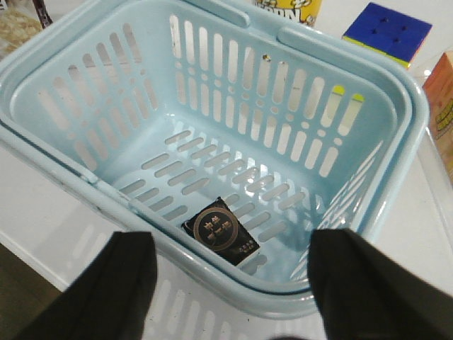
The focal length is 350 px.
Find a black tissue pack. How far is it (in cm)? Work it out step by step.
Location: (221, 229)
Endpoints: (201, 211), (241, 261)
Span in the image = √((241 − 201)² + (261 − 211)²) = 64 px
Physical span ≈ 6.9 cm
Distance from the camera = focal length × physical span ÷ span in the image = 350 × 6.9 ÷ 64 = 37.7 cm
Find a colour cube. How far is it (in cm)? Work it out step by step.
Location: (386, 32)
Endpoints: (357, 17), (420, 46)
Span in the image = √((420 − 357)² + (46 − 17)²) = 69 px
Physical span ≈ 8.8 cm
Distance from the camera = focal length × physical span ÷ span in the image = 350 × 8.8 ÷ 69 = 44.6 cm
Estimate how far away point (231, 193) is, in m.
0.427
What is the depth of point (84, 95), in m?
0.367
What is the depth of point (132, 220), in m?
0.216
